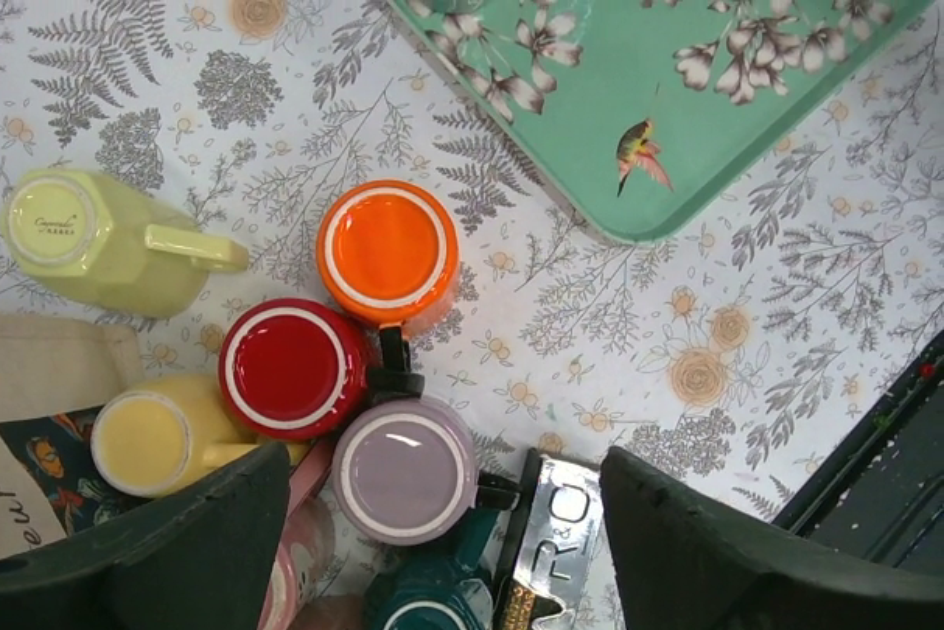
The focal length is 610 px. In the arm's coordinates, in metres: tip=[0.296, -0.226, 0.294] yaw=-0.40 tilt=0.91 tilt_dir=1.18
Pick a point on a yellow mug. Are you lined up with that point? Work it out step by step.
Yellow mug: pixel (164, 434)
Where the gripper would land if lowered vertically: (443, 429)
Gap right in the image ≈ -0.152 m
Gap up in the image ≈ -0.005 m
Image right, in the arm's axes = (cos(yaw), sin(yaw)) = (cos(-0.40), sin(-0.40)) = (0.921, -0.389)
Image up, in the arm's axes = (-sin(yaw), cos(yaw)) = (0.389, 0.921)
Move = gap right * image right + gap up * image up = -0.152 * (0.921, -0.389) + (-0.005) * (0.389, 0.921) = (-0.142, 0.055) m
Target = tip + move = (0.296, -0.226) + (-0.142, 0.055) = (0.154, -0.171) m
Distance to move = sqrt((-0.142)^2 + 0.055^2) = 0.152 m
Lined up (within 0.02 m)? 0.152 >= 0.02, so no
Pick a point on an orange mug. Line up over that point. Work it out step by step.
Orange mug: pixel (386, 249)
Where the gripper would land if lowered vertically: (443, 429)
Gap right in the image ≈ -0.035 m
Gap up in the image ≈ 0.103 m
Image right, in the arm's axes = (cos(yaw), sin(yaw)) = (cos(-0.40), sin(-0.40)) = (0.921, -0.389)
Image up, in the arm's axes = (-sin(yaw), cos(yaw)) = (0.389, 0.921)
Move = gap right * image right + gap up * image up = -0.035 * (0.921, -0.389) + 0.103 * (0.389, 0.921) = (0.008, 0.108) m
Target = tip + move = (0.296, -0.226) + (0.008, 0.108) = (0.304, -0.118) m
Distance to move = sqrt(0.008^2 + 0.108^2) = 0.108 m
Already lined up (within 0.02 m)? 0.108 >= 0.02, so no
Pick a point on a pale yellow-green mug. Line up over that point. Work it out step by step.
Pale yellow-green mug: pixel (98, 241)
Where the gripper would land if lowered vertically: (443, 429)
Gap right in the image ≈ -0.187 m
Gap up in the image ≈ 0.098 m
Image right, in the arm's axes = (cos(yaw), sin(yaw)) = (cos(-0.40), sin(-0.40)) = (0.921, -0.389)
Image up, in the arm's axes = (-sin(yaw), cos(yaw)) = (0.389, 0.921)
Move = gap right * image right + gap up * image up = -0.187 * (0.921, -0.389) + 0.098 * (0.389, 0.921) = (-0.134, 0.163) m
Target = tip + move = (0.296, -0.226) + (-0.134, 0.163) = (0.162, -0.063) m
Distance to move = sqrt((-0.134)^2 + 0.163^2) = 0.211 m
Already lined up (within 0.02 m)? 0.211 >= 0.02, so no
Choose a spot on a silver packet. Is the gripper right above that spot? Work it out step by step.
Silver packet: pixel (555, 528)
Where the gripper would land if lowered vertically: (443, 429)
Gap right in the image ≈ 0.073 m
Gap up in the image ≈ -0.064 m
Image right, in the arm's axes = (cos(yaw), sin(yaw)) = (cos(-0.40), sin(-0.40)) = (0.921, -0.389)
Image up, in the arm's axes = (-sin(yaw), cos(yaw)) = (0.389, 0.921)
Move = gap right * image right + gap up * image up = 0.073 * (0.921, -0.389) + (-0.064) * (0.389, 0.921) = (0.042, -0.087) m
Target = tip + move = (0.296, -0.226) + (0.042, -0.087) = (0.338, -0.313) m
Distance to move = sqrt(0.042^2 + (-0.087)^2) = 0.097 m
Lined up (within 0.02 m)? 0.097 >= 0.02, so no
